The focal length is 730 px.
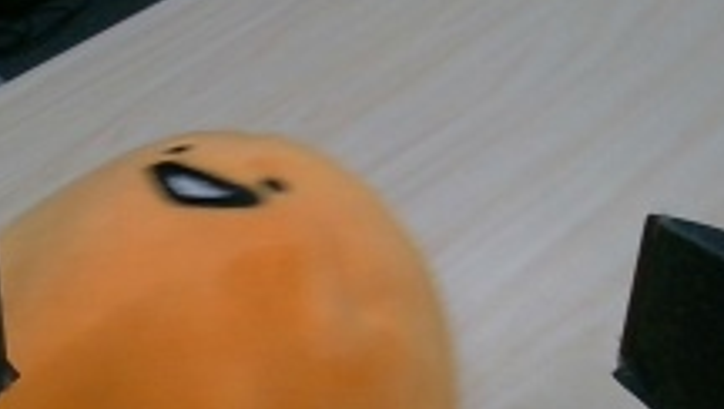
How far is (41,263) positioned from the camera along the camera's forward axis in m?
0.145

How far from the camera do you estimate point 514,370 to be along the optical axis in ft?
0.773

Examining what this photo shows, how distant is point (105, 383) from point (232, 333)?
26 mm

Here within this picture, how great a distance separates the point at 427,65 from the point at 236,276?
0.792 feet

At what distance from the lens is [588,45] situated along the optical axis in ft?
1.187

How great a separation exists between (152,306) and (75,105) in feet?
0.926

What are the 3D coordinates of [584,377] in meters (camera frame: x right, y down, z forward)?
(0.065, 0.052, 0.231)

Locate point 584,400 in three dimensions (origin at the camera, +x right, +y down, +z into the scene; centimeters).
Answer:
(6.4, 5.7, 22.6)

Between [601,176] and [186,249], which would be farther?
[601,176]

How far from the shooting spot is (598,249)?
268mm

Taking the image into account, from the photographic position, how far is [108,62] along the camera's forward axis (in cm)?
41.5

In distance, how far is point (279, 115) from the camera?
0.352m

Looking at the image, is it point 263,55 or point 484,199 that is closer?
point 484,199

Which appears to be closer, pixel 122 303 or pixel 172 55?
pixel 122 303

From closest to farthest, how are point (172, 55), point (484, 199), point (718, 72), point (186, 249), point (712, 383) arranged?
1. point (712, 383)
2. point (186, 249)
3. point (484, 199)
4. point (718, 72)
5. point (172, 55)

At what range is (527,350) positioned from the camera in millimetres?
241

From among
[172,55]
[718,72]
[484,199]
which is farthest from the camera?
[172,55]

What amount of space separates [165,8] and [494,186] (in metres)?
0.267

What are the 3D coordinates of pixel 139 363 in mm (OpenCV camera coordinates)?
(-42, 30, 134)

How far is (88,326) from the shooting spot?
0.133 m

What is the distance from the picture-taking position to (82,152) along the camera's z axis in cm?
35.0

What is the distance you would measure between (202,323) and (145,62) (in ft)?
0.999

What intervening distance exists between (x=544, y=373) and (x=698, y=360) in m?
0.146
